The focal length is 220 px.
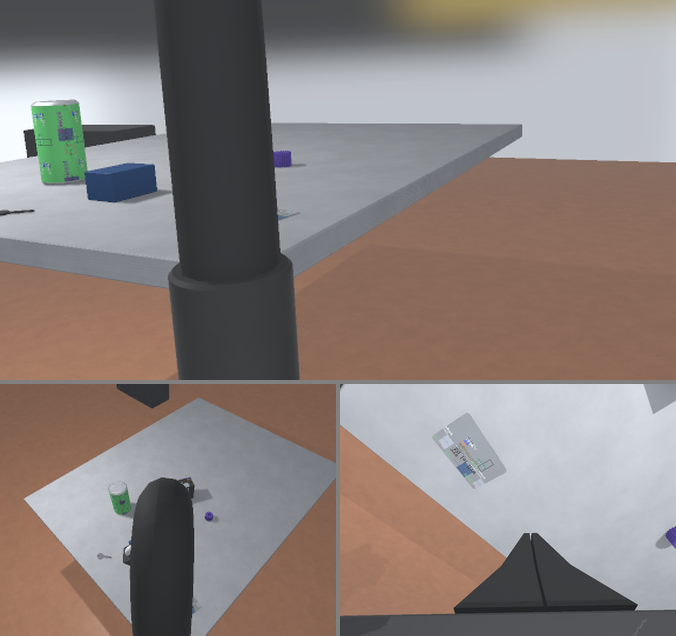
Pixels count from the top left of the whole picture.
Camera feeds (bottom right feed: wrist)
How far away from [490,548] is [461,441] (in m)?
1.127

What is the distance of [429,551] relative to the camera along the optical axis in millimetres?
1363

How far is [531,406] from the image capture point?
0.810ft

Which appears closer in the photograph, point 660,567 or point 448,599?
point 660,567

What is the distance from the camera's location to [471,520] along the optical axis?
345 millimetres

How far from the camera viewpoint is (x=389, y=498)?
3.704 feet

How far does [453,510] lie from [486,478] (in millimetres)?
75

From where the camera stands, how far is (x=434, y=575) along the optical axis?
4.943 ft

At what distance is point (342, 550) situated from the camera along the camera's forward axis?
4.459 feet

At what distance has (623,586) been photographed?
1.481ft

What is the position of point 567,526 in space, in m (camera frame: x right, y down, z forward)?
(0.093, 0.026, 0.353)

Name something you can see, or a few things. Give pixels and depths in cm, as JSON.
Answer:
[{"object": "card", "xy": [470, 451], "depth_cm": 27.7}]

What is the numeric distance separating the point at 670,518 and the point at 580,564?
16.0 centimetres

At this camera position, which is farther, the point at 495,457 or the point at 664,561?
the point at 664,561

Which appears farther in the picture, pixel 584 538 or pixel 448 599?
pixel 448 599

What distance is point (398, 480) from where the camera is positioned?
1067 millimetres

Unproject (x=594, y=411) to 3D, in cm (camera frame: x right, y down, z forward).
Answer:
(9.7, -11.0, 25.0)
